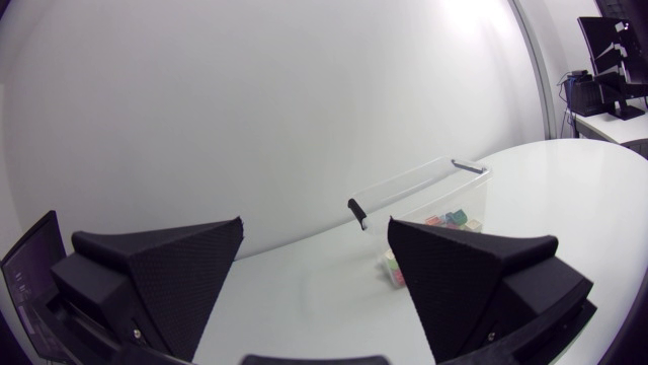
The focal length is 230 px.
What's the length of the vector from the spot at (242, 47) to the spot at (494, 128)?
[A] 0.784 m [B] 0.552 m [C] 1.113 m
Answer: C
Between the spot at (488, 133) and the spot at (400, 256), which is at greater depth?
[A] the spot at (400, 256) [B] the spot at (488, 133)
Answer: B
Can you tell me whether the spot at (472, 199) or the spot at (242, 47) is closer to the camera?
[A] the spot at (472, 199) [B] the spot at (242, 47)
Answer: A
Could you estimate how far the spot at (494, 128) is from the camera?
[A] 0.551 m [B] 1.828 m [C] 0.821 m [D] 1.225 m
Answer: C
need distance the spot at (400, 256) to the spot at (447, 54)
[A] 0.958 m [B] 1.851 m
Answer: A
Please estimate how far the spot at (488, 133) lies from the spot at (349, 16).
[A] 1.581 m [B] 0.779 m
Answer: B
How far into the scene is the spot at (349, 16), counting from the camera?
[A] 0.478 m [B] 0.685 m
Answer: B
